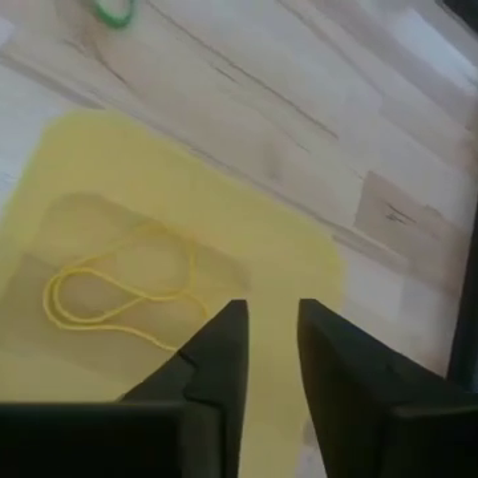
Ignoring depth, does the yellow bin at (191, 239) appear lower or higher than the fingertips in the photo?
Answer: Higher
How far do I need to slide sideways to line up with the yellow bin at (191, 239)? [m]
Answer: 0.032 m left
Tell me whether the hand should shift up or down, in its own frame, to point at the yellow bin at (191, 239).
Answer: Down
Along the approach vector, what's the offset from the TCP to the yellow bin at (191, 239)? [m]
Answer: Roughly 0.117 m
